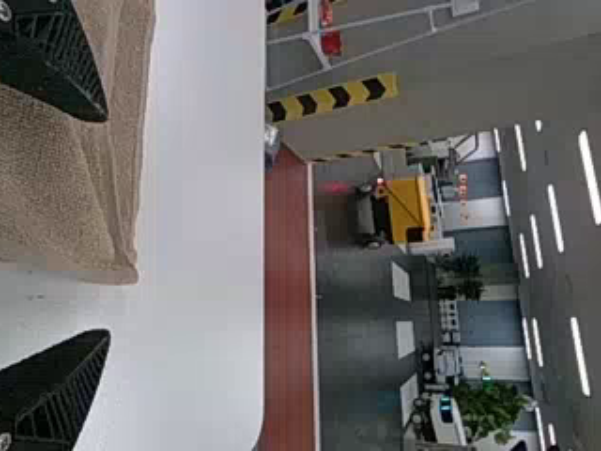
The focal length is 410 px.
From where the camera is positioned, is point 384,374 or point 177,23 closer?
point 177,23

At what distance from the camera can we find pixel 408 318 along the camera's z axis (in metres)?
7.626

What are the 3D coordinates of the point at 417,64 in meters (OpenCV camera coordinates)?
(0.585, -0.809, 2.088)

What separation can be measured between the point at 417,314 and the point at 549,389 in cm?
418.6

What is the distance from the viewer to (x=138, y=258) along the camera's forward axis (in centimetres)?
28.3

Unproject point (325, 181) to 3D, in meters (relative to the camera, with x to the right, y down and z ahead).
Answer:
(0.220, -0.401, 3.732)

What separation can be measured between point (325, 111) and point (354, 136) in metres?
0.397

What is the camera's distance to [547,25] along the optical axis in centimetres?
189.4

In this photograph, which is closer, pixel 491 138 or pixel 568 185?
pixel 568 185

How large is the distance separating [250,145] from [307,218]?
105.96 inches

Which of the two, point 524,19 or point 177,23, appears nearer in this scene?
point 177,23

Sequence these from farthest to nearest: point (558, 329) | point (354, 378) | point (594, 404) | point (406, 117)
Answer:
point (558, 329) → point (594, 404) → point (354, 378) → point (406, 117)

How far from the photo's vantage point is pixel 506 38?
1951 millimetres

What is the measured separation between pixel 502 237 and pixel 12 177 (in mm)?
15553

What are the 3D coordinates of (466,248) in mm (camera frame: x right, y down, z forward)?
(5691, 810, 14490)

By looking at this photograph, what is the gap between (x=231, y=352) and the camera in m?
0.381

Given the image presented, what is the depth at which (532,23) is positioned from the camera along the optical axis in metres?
1.918

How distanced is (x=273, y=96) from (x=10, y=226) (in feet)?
7.584

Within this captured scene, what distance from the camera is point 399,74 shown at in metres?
2.127

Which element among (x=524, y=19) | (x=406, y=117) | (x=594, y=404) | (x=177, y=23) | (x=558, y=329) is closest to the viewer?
(x=177, y=23)

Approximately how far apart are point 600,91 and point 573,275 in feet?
19.268

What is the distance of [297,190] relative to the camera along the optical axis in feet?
9.991

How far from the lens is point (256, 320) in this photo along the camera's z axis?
0.429 metres
